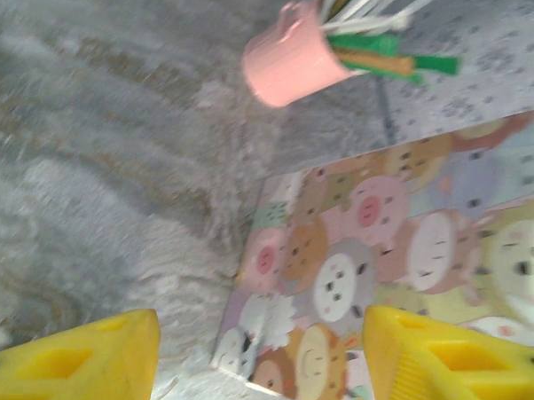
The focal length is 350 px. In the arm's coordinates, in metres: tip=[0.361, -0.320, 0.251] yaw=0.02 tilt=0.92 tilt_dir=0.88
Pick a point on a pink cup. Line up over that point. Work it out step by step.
Pink cup: at (290, 62)
Where the gripper would land: (63, 287)
Error right in the picture ≈ 0.179 m
Error up in the picture ≈ 0.229 m
Picture right, in the arm's axes = (cos(yaw), sin(yaw)) = (cos(0.02), sin(0.02)) = (1.000, 0.020)
Picture up, in the arm's axes = (-sin(yaw), cos(yaw)) = (-0.020, 1.000)
Move = error right × picture right + error up × picture up = 0.179 × (1.000, 0.020) + 0.229 × (-0.020, 1.000) = (0.174, 0.233) m
Target = tip + move = (0.361, -0.320) + (0.174, 0.233) = (0.535, -0.087) m
Distance to move = √(0.174² + 0.233²) = 0.291 m
Lined up already (within 0.02 m)? 0.291 ≥ 0.02, so no
